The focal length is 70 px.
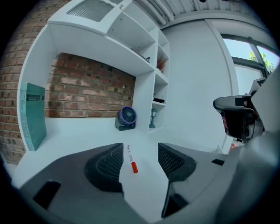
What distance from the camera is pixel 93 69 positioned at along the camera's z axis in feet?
1.333

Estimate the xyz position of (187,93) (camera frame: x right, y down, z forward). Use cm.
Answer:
(54.0, -19.3, 65.1)

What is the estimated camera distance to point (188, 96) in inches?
25.38

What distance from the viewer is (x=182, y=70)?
675 millimetres

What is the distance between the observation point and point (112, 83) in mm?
546

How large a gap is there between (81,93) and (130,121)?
43.0 cm

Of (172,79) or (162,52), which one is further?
(172,79)

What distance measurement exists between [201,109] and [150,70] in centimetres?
66.0

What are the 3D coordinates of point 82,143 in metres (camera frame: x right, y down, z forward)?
(-0.277, 0.159, 0.236)

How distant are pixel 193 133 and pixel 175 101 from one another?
0.415 metres

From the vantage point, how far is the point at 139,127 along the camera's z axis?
1.824 feet

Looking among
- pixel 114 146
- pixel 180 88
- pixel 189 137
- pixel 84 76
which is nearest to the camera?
pixel 114 146

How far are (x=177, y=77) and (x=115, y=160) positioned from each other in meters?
0.940

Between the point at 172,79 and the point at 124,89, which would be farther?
the point at 172,79

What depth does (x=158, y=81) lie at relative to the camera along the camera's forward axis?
658 millimetres

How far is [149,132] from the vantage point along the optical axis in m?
0.518

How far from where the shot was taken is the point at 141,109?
550 mm
